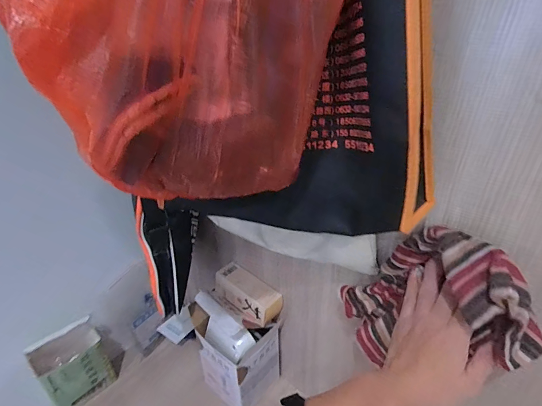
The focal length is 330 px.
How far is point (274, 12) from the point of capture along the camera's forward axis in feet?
0.755

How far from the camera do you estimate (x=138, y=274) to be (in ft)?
2.427

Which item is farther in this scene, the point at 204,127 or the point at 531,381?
the point at 531,381

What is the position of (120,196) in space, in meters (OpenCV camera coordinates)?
(-0.275, -0.010, 0.600)

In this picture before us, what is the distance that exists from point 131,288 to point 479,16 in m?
0.749

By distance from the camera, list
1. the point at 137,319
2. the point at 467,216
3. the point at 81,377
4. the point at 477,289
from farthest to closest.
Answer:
the point at 137,319
the point at 81,377
the point at 467,216
the point at 477,289

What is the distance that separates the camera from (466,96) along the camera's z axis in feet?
0.969

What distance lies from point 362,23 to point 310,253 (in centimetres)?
28.0

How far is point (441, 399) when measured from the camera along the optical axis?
312 millimetres

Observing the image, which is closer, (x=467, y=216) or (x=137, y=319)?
(x=467, y=216)

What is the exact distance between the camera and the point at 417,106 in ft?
0.792

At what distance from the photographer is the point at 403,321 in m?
0.371

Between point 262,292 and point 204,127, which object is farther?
point 262,292

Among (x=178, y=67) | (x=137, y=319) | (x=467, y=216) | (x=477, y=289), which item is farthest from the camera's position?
(x=137, y=319)

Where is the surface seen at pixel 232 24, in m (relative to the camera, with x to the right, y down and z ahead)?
(-0.025, -0.115, 0.220)

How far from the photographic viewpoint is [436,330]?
332mm

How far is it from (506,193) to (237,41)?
265 mm

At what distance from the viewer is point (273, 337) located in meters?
0.611

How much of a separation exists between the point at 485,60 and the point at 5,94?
1.201ft

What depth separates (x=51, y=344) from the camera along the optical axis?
22.96 inches

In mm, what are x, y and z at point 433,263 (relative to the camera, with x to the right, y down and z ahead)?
(169, 64, 354)

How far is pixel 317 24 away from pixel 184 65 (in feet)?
0.312

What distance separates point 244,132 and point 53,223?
0.416m
